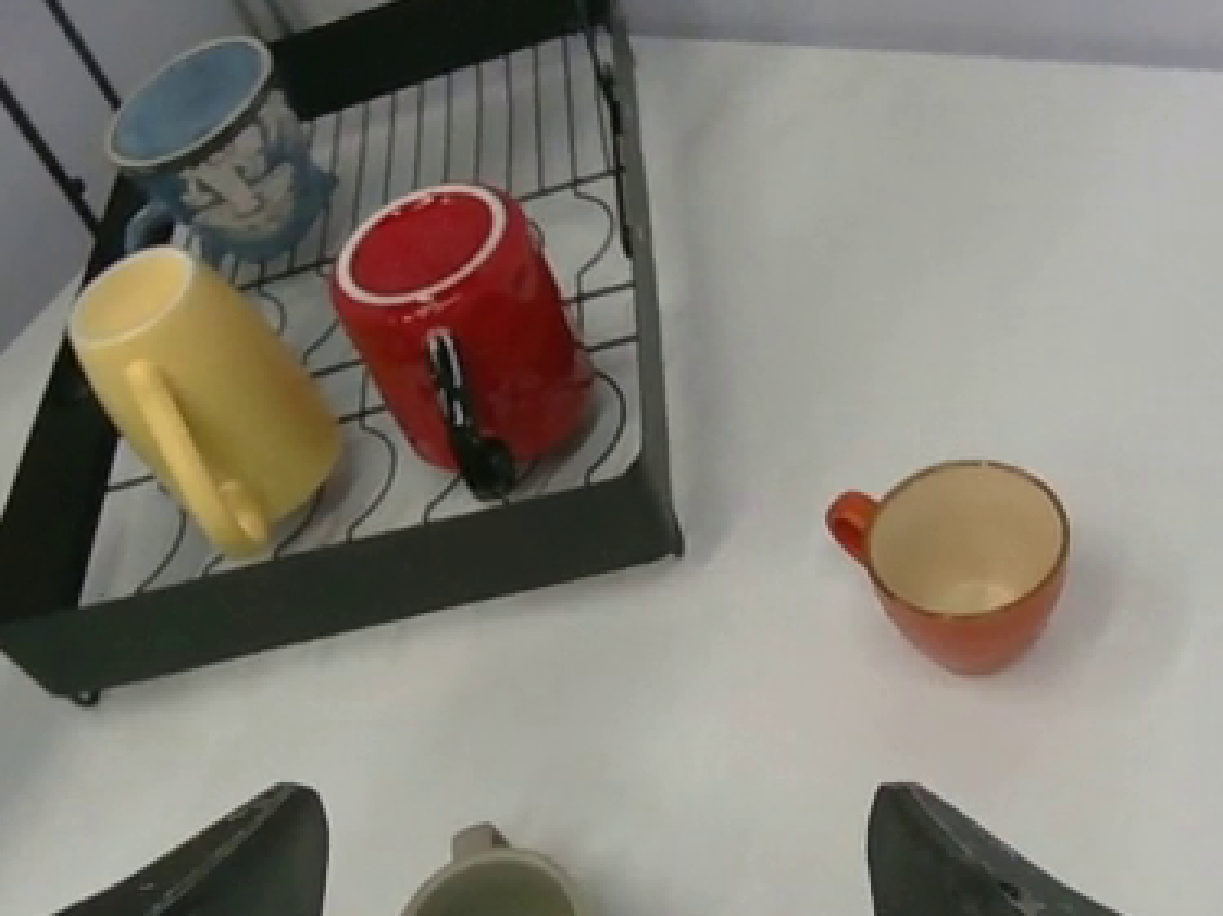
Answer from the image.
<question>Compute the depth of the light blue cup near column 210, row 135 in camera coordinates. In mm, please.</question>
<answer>597 mm</answer>
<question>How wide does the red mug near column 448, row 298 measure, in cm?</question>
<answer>8 cm</answer>
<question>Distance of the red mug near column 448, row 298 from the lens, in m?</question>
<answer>0.47 m</answer>
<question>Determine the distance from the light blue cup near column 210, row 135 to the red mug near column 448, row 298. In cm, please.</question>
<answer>21 cm</answer>
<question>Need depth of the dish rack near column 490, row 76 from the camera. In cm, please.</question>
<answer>74 cm</answer>
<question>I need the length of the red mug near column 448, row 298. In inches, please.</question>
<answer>5 in</answer>
